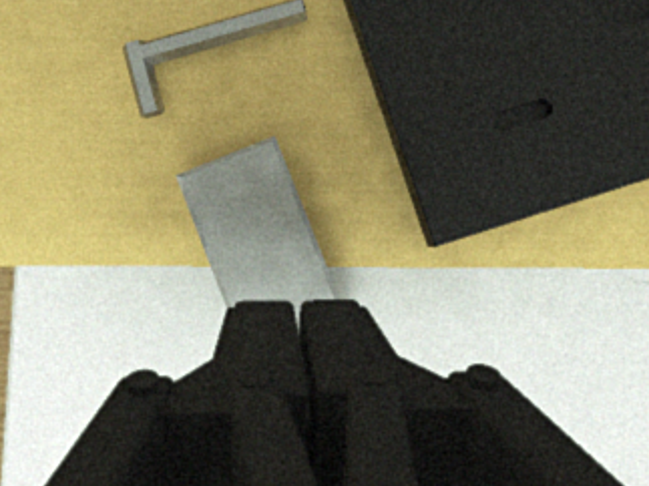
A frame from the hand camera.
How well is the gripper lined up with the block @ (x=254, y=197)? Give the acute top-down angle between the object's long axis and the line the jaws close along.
69°.
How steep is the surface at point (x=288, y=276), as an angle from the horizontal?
0°.
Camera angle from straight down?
2°.
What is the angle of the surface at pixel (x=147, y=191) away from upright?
90°.
